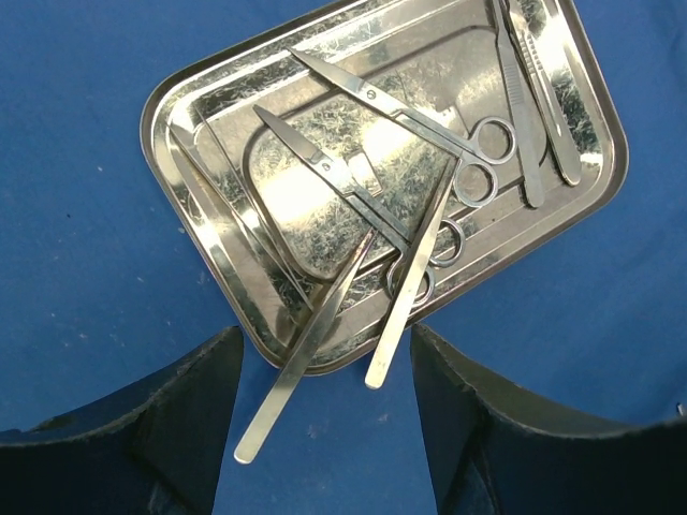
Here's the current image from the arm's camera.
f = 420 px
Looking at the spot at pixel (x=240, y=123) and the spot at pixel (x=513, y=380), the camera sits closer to the spot at pixel (x=240, y=123).
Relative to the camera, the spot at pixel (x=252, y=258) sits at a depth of 21.1cm.
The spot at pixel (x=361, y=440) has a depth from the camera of 22.5cm.
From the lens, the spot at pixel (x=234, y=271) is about 20.8cm away.
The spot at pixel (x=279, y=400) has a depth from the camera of 20.2cm.
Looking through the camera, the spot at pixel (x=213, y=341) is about 12.4cm away.
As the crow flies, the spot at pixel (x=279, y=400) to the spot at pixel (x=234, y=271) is 6.7cm.
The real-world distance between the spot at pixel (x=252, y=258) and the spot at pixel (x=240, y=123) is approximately 6.7cm.
